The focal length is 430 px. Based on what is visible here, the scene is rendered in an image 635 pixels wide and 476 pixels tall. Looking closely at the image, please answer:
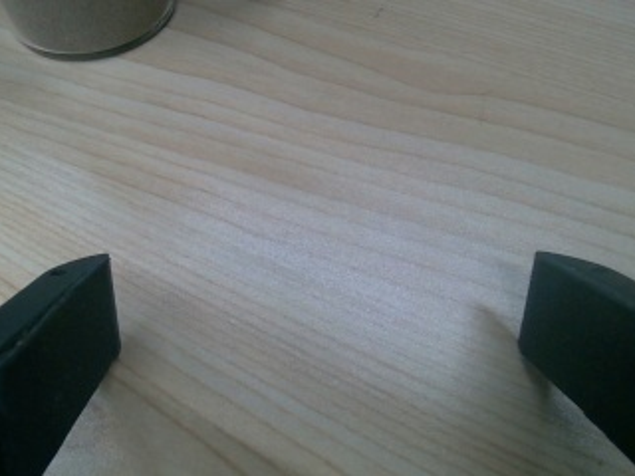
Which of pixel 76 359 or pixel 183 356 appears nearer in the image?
pixel 76 359

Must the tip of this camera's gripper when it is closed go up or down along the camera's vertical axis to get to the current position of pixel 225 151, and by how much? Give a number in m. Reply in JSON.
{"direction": "up", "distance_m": 0.042}

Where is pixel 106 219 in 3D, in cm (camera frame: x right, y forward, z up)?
(-7.8, 15.3, 0.7)

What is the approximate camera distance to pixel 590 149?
0.186 metres

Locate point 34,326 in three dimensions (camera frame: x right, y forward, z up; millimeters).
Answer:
(-46, 66, -15)

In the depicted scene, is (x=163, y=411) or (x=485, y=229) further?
(x=485, y=229)

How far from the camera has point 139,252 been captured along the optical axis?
14.7 cm

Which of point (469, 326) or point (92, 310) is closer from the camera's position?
point (92, 310)

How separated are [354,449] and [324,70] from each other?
158mm

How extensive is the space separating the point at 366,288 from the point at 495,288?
0.043 meters

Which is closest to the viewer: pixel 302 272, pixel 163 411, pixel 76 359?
pixel 76 359

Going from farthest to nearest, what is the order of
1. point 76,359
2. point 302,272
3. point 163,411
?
point 302,272 > point 163,411 > point 76,359

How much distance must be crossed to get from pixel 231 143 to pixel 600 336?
13.8 centimetres

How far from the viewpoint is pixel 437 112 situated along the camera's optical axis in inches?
7.53

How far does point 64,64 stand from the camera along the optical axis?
0.192m

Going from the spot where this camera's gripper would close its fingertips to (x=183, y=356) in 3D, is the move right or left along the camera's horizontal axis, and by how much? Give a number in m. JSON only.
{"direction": "left", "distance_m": 0.039}

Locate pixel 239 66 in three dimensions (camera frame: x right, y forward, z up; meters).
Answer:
(-0.037, 0.197, 0.080)

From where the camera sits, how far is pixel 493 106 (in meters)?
0.196

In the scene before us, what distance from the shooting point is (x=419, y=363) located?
0.444 ft

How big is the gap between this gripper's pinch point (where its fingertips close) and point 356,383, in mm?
43

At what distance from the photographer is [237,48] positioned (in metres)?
0.204

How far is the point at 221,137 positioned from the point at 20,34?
0.369 ft

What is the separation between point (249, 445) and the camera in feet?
0.392

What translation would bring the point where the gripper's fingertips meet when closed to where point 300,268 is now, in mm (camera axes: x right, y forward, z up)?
(-4, 36, -4)

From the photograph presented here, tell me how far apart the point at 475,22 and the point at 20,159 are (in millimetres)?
222

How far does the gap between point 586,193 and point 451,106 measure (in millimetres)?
63

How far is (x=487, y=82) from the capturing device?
8.01 inches
